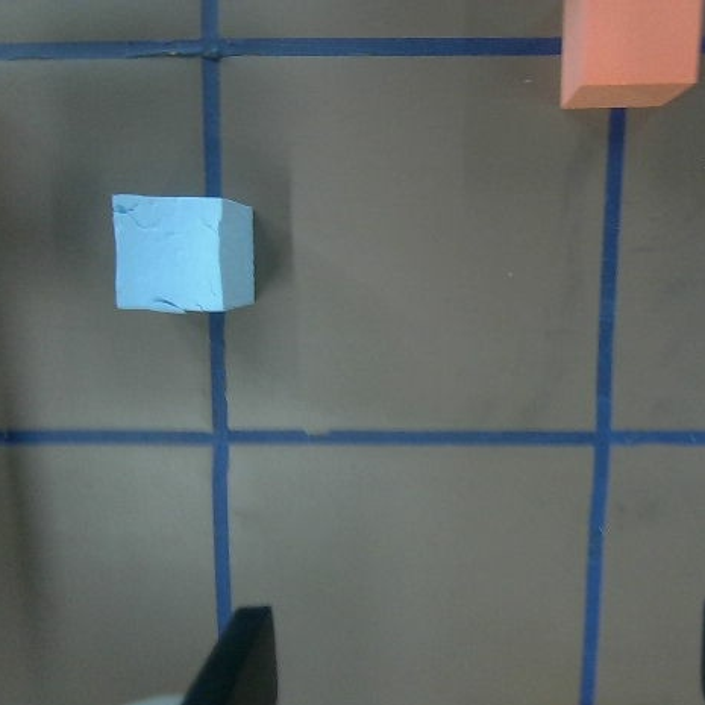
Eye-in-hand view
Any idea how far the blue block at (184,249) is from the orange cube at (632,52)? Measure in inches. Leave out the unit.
10
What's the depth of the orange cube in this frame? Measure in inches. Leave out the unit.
14
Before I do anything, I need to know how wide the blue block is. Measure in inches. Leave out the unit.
3
